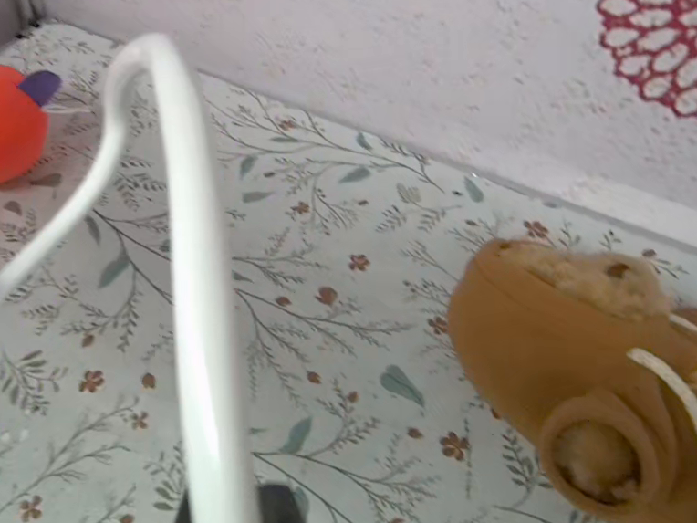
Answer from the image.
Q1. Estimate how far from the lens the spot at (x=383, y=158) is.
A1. ~57.6 centimetres

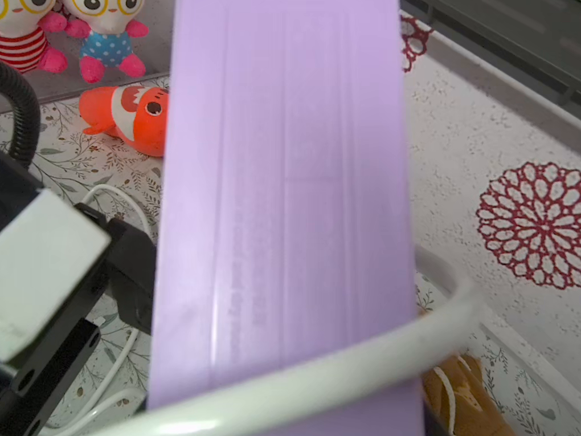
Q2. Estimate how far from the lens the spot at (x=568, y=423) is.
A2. ~55.6 centimetres

